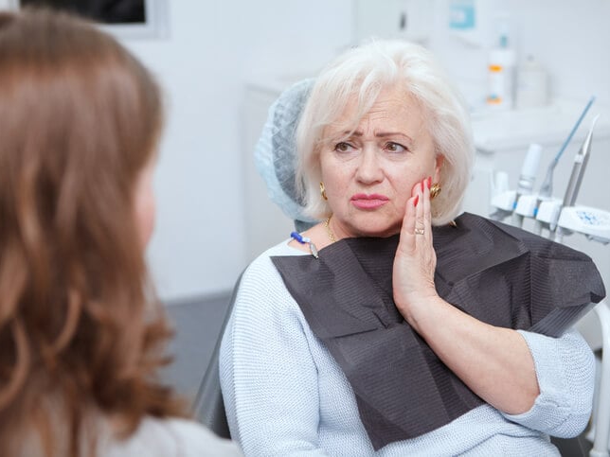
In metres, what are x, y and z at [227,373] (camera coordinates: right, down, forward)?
(-0.13, 0.25, 1.40)

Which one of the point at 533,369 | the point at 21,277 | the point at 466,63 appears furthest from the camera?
the point at 466,63

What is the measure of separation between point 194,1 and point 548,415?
2.43 m

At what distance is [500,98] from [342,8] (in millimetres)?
1181

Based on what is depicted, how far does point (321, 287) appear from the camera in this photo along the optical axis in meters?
1.45

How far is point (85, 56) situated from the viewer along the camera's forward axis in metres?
0.72

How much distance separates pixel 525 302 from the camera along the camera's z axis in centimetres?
150

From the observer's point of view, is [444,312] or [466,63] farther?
[466,63]

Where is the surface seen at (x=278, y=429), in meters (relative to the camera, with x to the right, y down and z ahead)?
(-0.04, 0.32, 1.30)

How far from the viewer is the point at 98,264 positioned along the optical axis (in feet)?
2.38

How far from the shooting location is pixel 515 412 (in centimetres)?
137

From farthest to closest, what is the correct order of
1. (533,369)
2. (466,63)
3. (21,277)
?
(466,63), (533,369), (21,277)

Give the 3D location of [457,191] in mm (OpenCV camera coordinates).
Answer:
(294, -71, 1574)

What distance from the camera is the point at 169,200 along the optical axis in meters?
3.44

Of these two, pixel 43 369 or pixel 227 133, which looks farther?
pixel 227 133

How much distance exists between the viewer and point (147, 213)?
0.80m

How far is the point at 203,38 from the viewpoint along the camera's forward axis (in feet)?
10.9

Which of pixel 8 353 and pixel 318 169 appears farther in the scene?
pixel 318 169

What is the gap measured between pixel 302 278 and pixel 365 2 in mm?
2318

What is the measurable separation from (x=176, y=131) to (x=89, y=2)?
2.06 ft

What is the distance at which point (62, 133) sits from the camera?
2.28 feet

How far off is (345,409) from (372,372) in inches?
3.2

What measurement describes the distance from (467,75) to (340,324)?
71.0 inches
